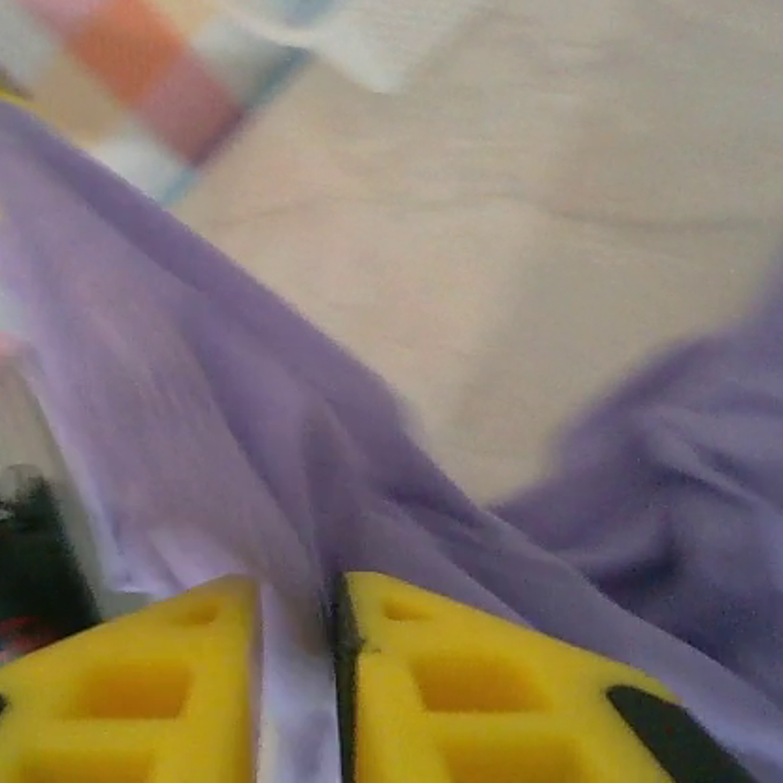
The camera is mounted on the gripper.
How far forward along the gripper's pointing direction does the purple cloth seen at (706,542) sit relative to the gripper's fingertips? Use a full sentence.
The along-axis distance from the fingertips to the purple cloth seen at (706,542) works out to 12.7 centimetres.
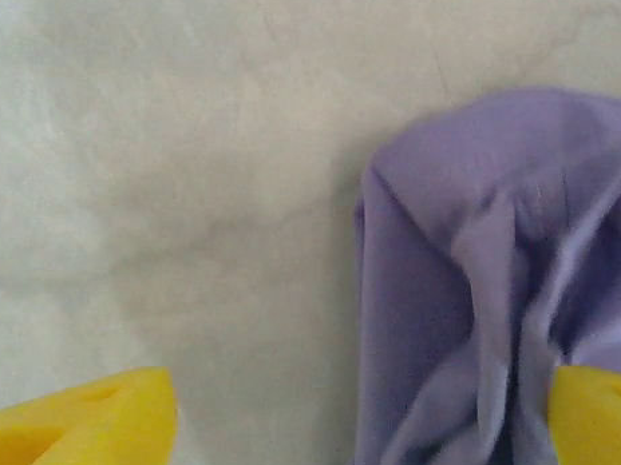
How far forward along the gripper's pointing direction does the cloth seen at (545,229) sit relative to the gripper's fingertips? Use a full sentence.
The along-axis distance from the fingertips to the cloth seen at (545,229) works out to 3.5 centimetres.
